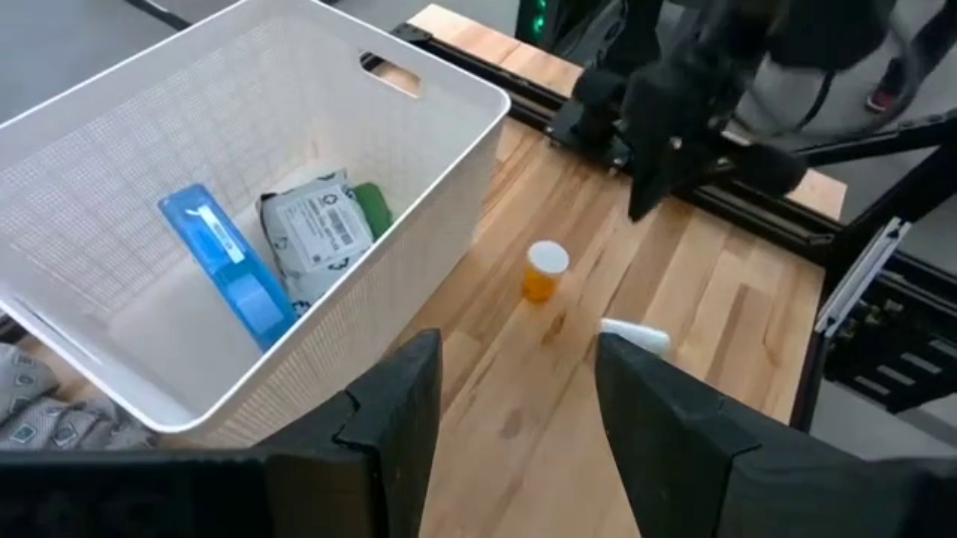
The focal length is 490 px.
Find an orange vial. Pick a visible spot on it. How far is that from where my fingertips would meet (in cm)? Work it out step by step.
Where the fingertips would meet: at (527, 357), depth ≈ 11.0 cm
Orange vial: at (546, 266), depth ≈ 51.9 cm
Ahead = object depth - fingertip depth = 51.9 - 11.0 = 40.9 cm
Right of the fingertips ≈ 5.8 cm
Down from the fingertips ≈ -2.6 cm
Straight-line distance = √(ahead² + right² + down²) = √(40.9² + 5.8² + (-2.6)²) = 41.4 cm
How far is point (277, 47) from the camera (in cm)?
53.4
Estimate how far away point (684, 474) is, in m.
0.070
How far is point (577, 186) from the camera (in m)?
0.685
